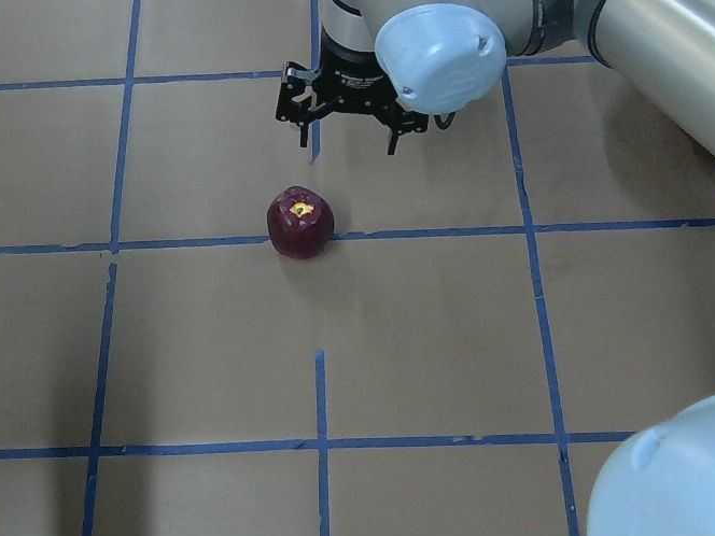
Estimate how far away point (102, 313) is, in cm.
86.3
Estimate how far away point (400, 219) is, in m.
0.891
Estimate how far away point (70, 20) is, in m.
1.041
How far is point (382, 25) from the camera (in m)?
0.492
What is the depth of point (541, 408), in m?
0.792
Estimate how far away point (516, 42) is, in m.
0.497
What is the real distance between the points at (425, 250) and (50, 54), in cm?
57.5
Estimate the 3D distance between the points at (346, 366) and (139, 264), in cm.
27.1
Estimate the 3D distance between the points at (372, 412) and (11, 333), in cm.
41.8
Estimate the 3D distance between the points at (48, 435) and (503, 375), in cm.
48.9
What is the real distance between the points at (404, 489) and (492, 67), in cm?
45.8
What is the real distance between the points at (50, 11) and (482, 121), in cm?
61.2
